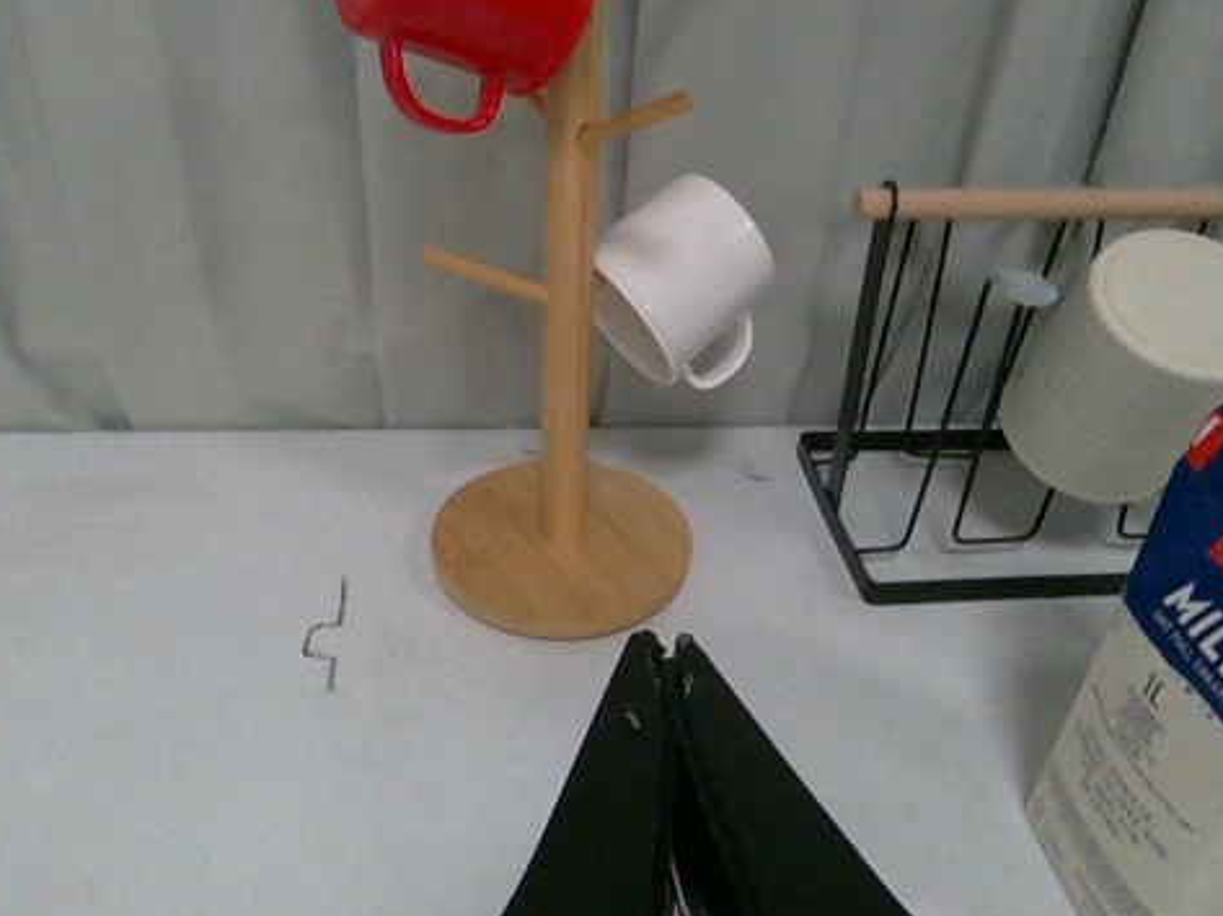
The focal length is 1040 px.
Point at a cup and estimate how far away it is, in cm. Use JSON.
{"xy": [683, 265], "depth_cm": 42.2}
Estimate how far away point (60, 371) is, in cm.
55.7
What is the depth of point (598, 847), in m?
0.070
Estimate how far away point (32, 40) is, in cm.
43.5
